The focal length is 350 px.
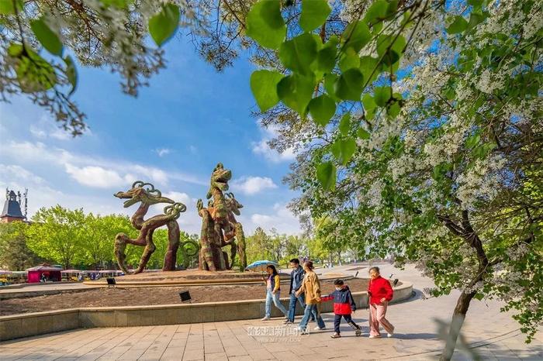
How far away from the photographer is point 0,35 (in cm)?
191

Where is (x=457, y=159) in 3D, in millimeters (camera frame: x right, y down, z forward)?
(2122, -244, 4039)

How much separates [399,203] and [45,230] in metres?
46.6

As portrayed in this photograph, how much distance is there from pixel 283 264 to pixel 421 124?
6755cm

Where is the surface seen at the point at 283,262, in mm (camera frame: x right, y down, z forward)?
(2433, 16560, 71562)

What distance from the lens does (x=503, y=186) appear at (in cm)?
457

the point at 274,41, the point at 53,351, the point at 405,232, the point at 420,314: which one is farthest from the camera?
the point at 420,314

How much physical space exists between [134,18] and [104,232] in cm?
4688

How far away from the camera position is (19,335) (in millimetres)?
8758

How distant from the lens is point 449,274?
4941mm

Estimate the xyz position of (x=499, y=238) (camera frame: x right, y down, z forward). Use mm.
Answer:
(3184, 816, 4930)

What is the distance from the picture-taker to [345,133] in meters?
1.78

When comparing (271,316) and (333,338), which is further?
(271,316)

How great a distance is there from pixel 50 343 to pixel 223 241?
12.6 m

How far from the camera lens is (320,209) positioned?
19.4ft

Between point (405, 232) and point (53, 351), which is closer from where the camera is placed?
point (405, 232)

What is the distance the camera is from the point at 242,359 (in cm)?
652

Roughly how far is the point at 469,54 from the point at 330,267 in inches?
2290

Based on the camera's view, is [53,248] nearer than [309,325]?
No

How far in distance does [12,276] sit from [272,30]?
54.8m

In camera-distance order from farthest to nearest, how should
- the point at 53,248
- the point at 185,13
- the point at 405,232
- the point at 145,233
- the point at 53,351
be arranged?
the point at 53,248 → the point at 145,233 → the point at 53,351 → the point at 405,232 → the point at 185,13

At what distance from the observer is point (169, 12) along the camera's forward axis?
101cm

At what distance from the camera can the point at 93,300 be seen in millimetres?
12711
